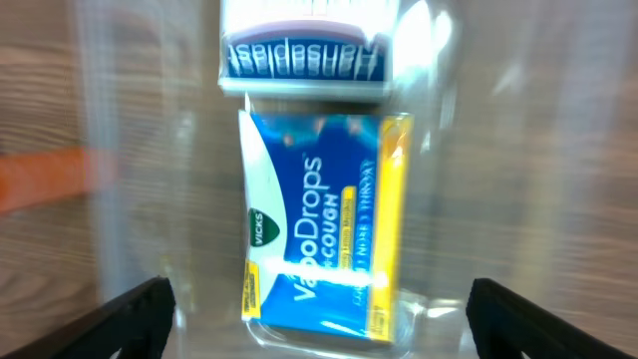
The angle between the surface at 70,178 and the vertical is 14°.
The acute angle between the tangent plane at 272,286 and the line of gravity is 86°.
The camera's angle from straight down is 14°.
